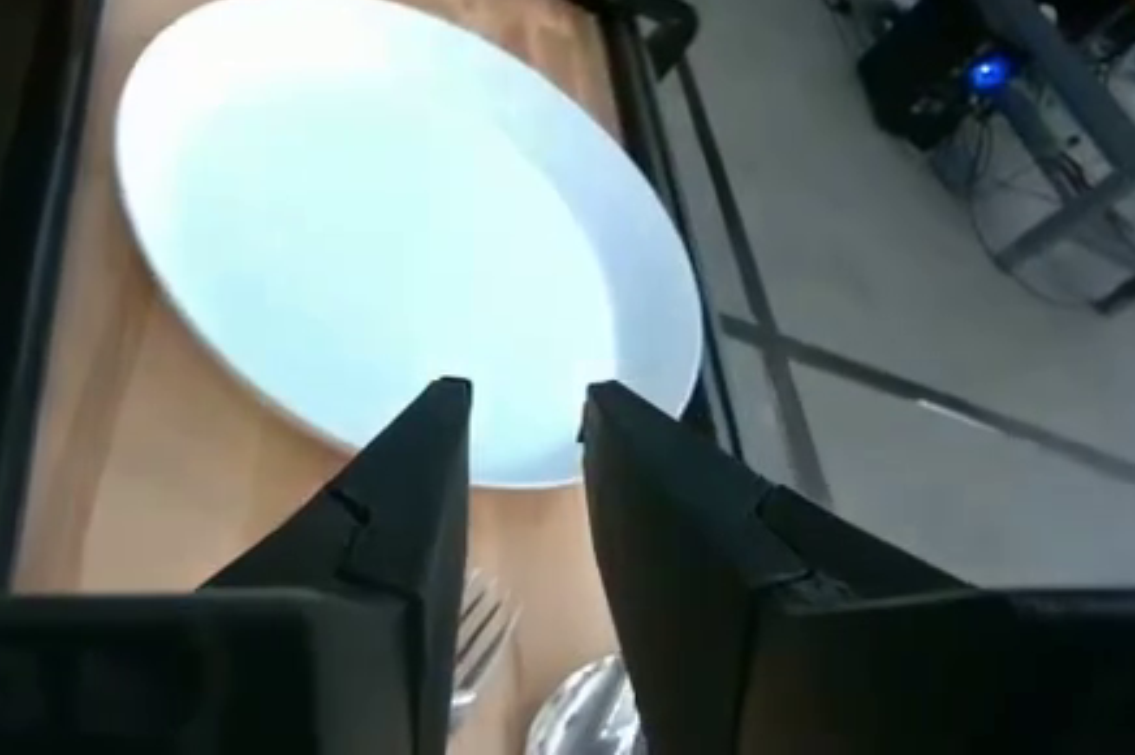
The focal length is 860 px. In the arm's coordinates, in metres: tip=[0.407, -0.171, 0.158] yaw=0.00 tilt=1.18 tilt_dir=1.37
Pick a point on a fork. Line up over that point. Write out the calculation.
Fork: pixel (488, 615)
Going straight down, the gripper lands: below the image
Error right in the image ≈ 0.078 m
Error up in the image ≈ 0.054 m
Image right, in the arm's axes = (cos(yaw), sin(yaw)) = (cos(0.00), sin(0.00)) = (1.000, 0.000)
Image up, in the arm's axes = (-sin(yaw), cos(yaw)) = (0.000, 1.000)
Move = error right * image right + error up * image up = 0.078 * (1.000, 0.000) + 0.054 * (0.000, 1.000) = (0.078, 0.054) m
Target = tip + move = (0.407, -0.171) + (0.078, 0.054) = (0.485, -0.117) m
Length of the move = sqrt(0.078^2 + 0.054^2) = 0.095 m
Lined up before the move (within 0.02 m)? 0.095 >= 0.02, so no
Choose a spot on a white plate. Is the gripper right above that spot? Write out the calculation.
White plate: pixel (402, 225)
Going straight down, the gripper lands: below the image
Error right in the image ≈ 0.035 m
Error up in the image ≈ 0.212 m
Image right, in the arm's axes = (cos(yaw), sin(yaw)) = (cos(0.00), sin(0.00)) = (1.000, 0.000)
Image up, in the arm's axes = (-sin(yaw), cos(yaw)) = (0.000, 1.000)
Move = error right * image right + error up * image up = 0.035 * (1.000, 0.000) + 0.212 * (0.000, 1.000) = (0.035, 0.212) m
Target = tip + move = (0.407, -0.171) + (0.035, 0.212) = (0.442, 0.041) m
Length of the move = sqrt(0.035^2 + 0.212^2) = 0.215 m
Lined up (within 0.02 m)? 0.215 >= 0.02, so no
